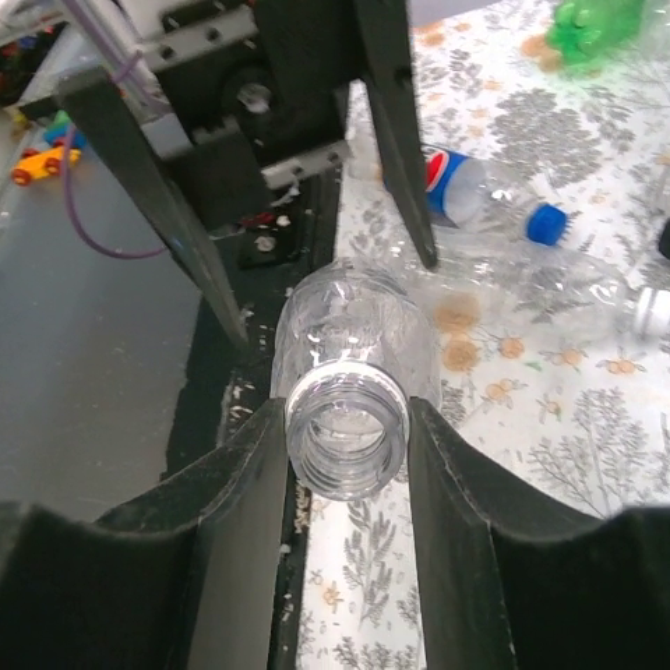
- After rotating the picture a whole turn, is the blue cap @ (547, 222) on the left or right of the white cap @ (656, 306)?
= left
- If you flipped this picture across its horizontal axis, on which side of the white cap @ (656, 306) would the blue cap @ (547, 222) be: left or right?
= left
